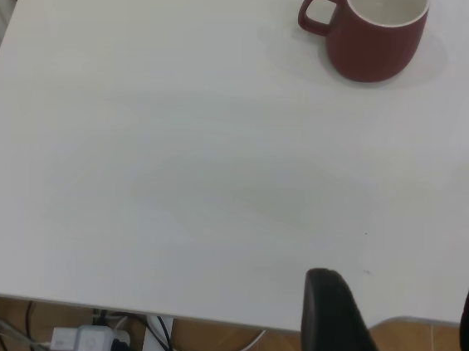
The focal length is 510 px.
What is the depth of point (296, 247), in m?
0.48
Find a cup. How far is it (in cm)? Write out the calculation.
Position in the image: (373, 31)
Edge pixels: (312, 33), (422, 33)
Size in the image = 422 - 312 = 110 px
Real size: about 11.3 cm
Depth = focal length * real size / size in the image = 510 * 11.3 / 110 = 52.4 cm
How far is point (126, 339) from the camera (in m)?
1.13
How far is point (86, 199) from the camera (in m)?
0.50
